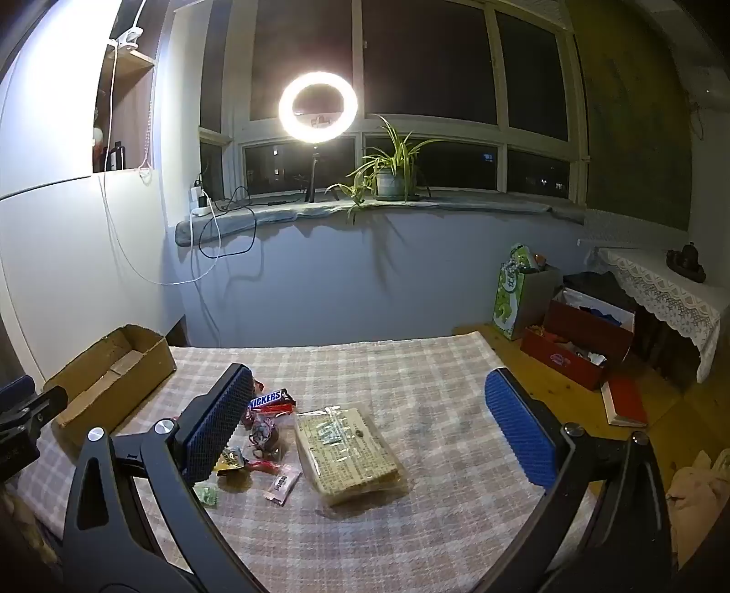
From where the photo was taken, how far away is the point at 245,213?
2.544 ft

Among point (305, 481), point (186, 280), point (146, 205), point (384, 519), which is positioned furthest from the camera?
point (186, 280)

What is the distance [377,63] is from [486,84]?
70.1 cm

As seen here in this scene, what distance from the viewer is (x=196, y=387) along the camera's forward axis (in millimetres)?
368

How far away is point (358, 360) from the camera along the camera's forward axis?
44.4cm

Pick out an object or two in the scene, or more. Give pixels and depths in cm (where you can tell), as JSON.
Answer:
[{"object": "green gift bag", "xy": [513, 292], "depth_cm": 82.9}, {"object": "large clear-wrapped cracker pack", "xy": [349, 449]}, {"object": "lace-covered shelf", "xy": [662, 283]}, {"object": "empty cardboard box", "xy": [110, 374]}]

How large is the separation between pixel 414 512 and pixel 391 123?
1627 mm

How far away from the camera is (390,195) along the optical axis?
0.811 metres

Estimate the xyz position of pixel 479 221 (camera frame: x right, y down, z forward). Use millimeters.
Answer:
(366, -214, 842)

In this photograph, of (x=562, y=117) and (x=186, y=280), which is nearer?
(x=186, y=280)

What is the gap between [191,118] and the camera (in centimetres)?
80.0

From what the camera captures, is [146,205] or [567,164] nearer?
[146,205]

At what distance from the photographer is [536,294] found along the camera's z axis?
81.7 centimetres

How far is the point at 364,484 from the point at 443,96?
1.788m

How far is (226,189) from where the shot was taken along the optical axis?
136.8 cm

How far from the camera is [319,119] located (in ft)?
2.747

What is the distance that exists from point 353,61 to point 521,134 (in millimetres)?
1124

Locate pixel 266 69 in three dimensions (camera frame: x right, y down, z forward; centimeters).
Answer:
(-56.6, -124.4, 116.9)
